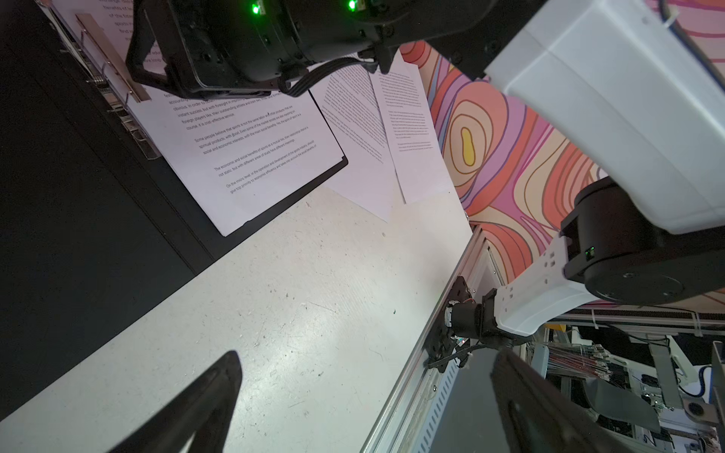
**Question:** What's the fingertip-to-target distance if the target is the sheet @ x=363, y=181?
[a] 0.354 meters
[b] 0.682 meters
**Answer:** [a] 0.354 meters

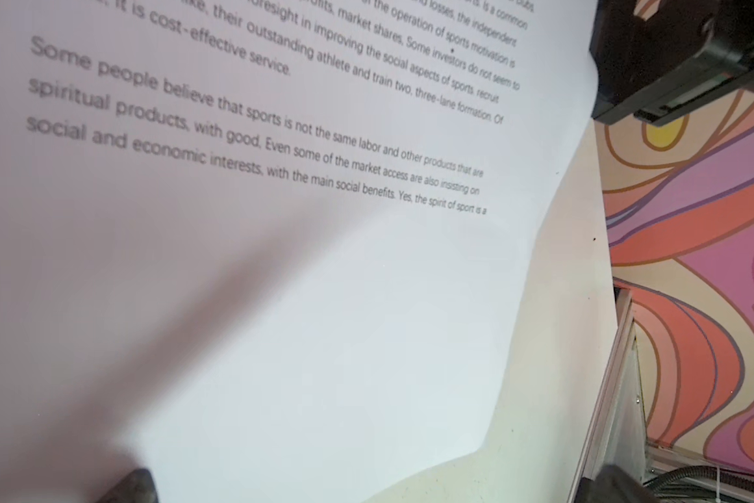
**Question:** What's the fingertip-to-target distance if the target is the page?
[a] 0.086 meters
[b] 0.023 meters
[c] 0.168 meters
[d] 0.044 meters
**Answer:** [a] 0.086 meters

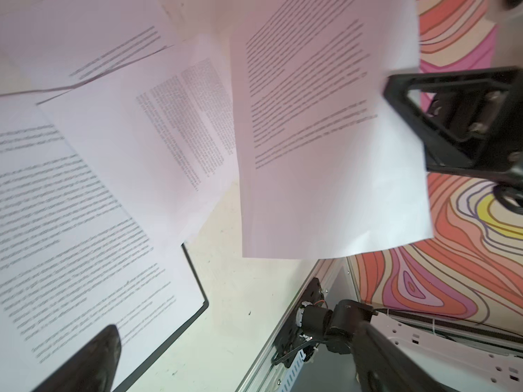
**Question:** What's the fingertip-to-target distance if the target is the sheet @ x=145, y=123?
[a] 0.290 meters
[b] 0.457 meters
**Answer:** [a] 0.290 meters

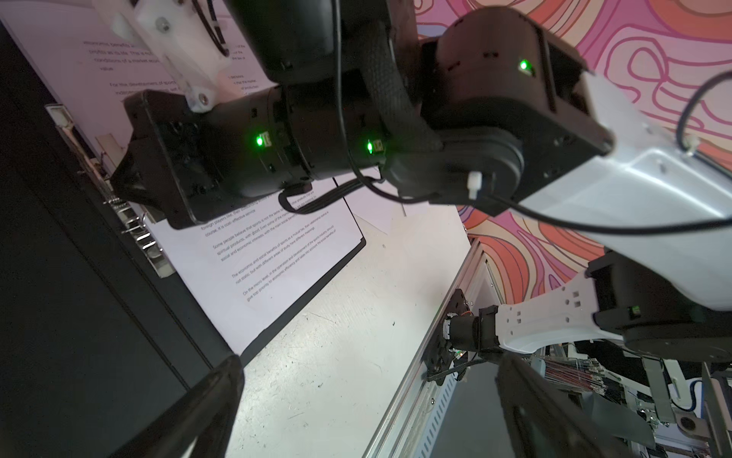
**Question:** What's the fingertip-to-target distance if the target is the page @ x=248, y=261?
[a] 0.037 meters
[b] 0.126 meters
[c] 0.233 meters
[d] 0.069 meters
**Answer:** [c] 0.233 meters

